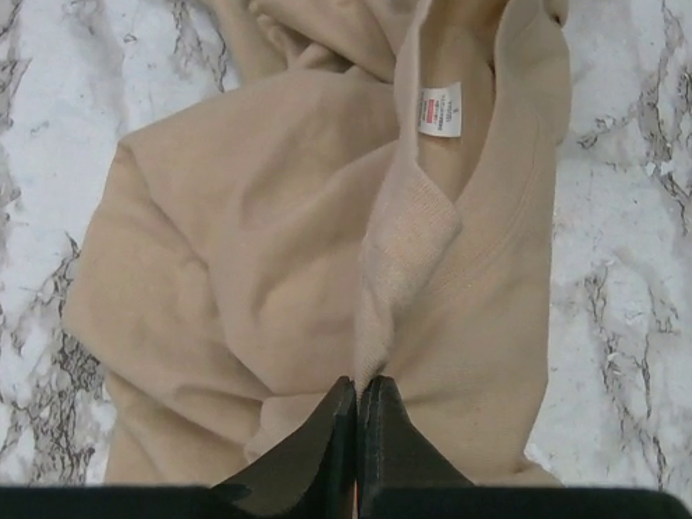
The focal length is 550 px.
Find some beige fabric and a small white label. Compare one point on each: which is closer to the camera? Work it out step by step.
Beige fabric: pixel (287, 241), depth ≈ 24.8 cm
Small white label: pixel (438, 104), depth ≈ 21.1 cm
Depths: 21.1 < 24.8
Closer: small white label
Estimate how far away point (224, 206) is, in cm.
27.4
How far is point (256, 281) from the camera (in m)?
0.245
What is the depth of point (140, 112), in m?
0.333
